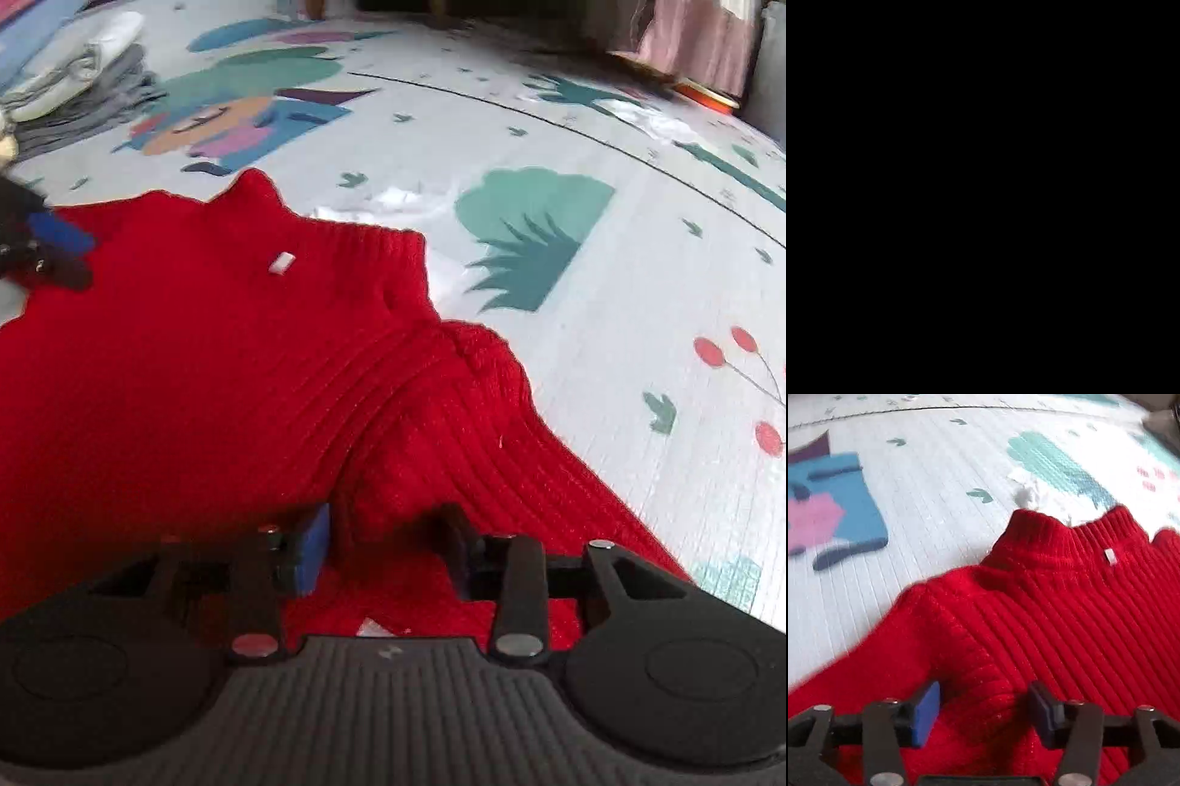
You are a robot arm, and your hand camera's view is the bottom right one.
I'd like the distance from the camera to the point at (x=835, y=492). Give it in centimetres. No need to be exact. 26 cm.
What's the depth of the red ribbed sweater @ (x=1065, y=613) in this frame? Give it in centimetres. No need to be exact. 19 cm.
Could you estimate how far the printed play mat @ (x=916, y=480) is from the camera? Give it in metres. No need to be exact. 0.29 m.
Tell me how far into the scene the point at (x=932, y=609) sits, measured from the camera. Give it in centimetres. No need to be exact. 17 cm.
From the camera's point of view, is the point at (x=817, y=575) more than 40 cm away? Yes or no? No.
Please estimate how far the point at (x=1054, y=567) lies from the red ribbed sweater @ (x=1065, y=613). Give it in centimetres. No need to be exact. 3 cm.
